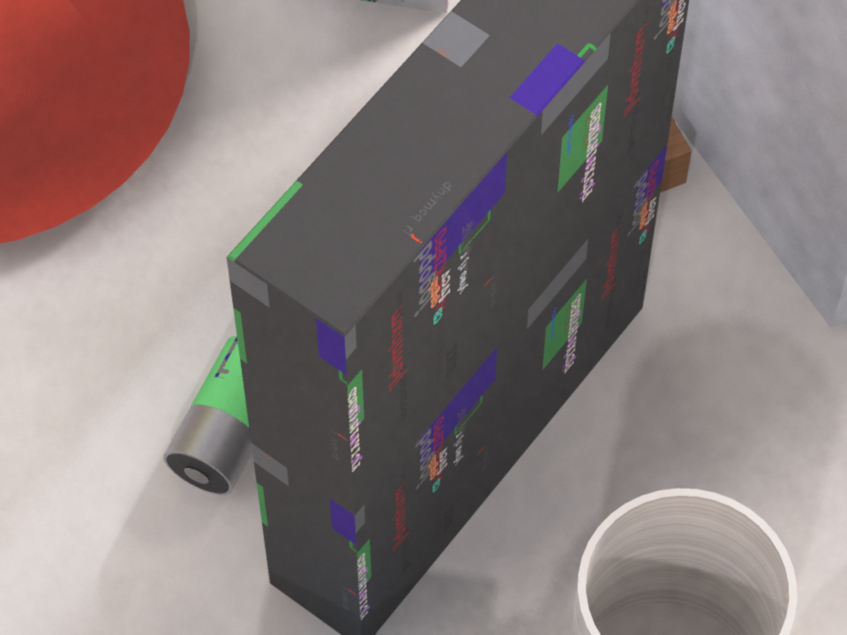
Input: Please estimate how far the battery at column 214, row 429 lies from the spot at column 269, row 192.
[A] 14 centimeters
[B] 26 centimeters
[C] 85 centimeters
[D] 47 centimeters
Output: A
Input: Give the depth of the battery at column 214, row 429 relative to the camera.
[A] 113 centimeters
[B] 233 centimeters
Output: A
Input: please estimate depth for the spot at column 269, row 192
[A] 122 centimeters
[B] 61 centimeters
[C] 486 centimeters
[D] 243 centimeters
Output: A
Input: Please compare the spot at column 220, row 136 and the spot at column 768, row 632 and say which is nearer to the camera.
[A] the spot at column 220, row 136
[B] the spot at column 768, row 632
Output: B
